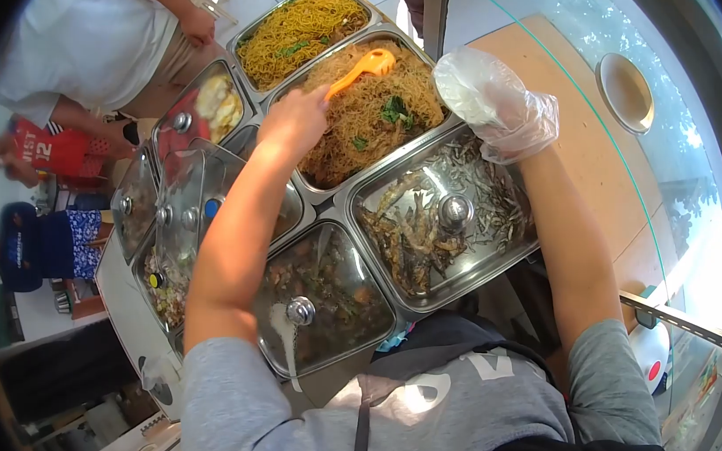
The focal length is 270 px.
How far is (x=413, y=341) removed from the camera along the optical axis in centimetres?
43.8

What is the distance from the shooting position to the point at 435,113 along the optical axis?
410 mm

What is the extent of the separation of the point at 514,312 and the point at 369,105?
114.3cm

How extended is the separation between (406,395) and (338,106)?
416 mm

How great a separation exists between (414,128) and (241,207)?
31.7cm

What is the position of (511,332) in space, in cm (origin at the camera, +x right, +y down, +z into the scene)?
(72.8, 51.5, 108.8)

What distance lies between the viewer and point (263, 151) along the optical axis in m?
0.29

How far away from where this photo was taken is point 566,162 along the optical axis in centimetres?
45.2

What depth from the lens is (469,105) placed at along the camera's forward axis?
0.29m

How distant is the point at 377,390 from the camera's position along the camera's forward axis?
0.21 meters

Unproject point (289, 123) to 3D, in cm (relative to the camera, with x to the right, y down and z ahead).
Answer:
(-8.5, -12.2, 29.9)

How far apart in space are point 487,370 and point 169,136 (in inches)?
31.93

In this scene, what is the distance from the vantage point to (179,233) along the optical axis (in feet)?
1.70

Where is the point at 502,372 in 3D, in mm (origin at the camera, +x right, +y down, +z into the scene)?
(111, 115, 169)

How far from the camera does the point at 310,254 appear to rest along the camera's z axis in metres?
0.50

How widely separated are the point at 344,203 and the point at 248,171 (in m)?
0.20

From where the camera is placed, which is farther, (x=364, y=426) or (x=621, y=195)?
(x=621, y=195)

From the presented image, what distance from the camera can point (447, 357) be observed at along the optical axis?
21.1cm

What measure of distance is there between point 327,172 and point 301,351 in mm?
357
